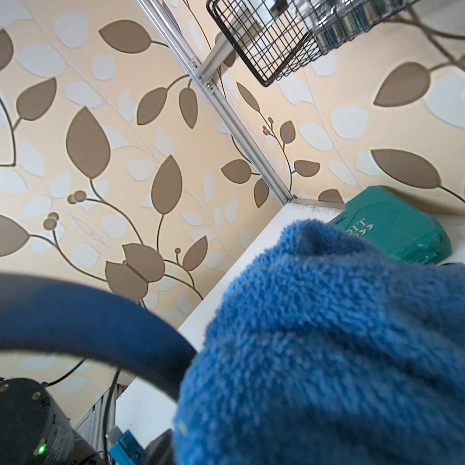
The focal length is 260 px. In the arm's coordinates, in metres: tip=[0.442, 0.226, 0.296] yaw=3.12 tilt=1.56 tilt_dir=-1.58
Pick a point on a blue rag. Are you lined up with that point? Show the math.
Blue rag: pixel (286, 386)
Where the gripper would land, going straight down: (238, 376)
Offset right in the image ≈ 0.030 m
Offset up in the image ≈ -0.026 m
Image right, in the arm's axes = (cos(yaw), sin(yaw)) = (cos(3.12), sin(3.12)) = (-1.000, 0.022)
Image up, in the arm's axes = (-sin(yaw), cos(yaw)) = (-0.022, -1.000)
Move = offset right × image right + offset up × image up = 0.030 × (-1.000, 0.022) + (-0.026) × (-0.022, -1.000) = (-0.029, 0.027) m
Goal = tip + move = (0.442, 0.226) + (-0.029, 0.027) = (0.413, 0.253) m
Distance to move = √((-0.029)² + 0.027²) = 0.040 m
Lined up (within 0.02 m)? 0.040 ≥ 0.02, so no
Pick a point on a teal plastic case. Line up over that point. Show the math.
Teal plastic case: pixel (405, 231)
Where the gripper would land, going straight down: (238, 376)
Offset right in the image ≈ 0.135 m
Offset up in the image ≈ 0.277 m
Image right, in the arm's axes = (cos(yaw), sin(yaw)) = (cos(3.12), sin(3.12)) = (-1.000, 0.022)
Image up, in the arm's axes = (-sin(yaw), cos(yaw)) = (-0.022, -1.000)
Move = offset right × image right + offset up × image up = 0.135 × (-1.000, 0.022) + 0.277 × (-0.022, -1.000) = (-0.141, -0.274) m
Goal = tip + move = (0.442, 0.226) + (-0.141, -0.274) = (0.301, -0.048) m
Distance to move = √((-0.141)² + (-0.274)²) = 0.308 m
Lined up before moving (within 0.02 m)? 0.308 ≥ 0.02, so no
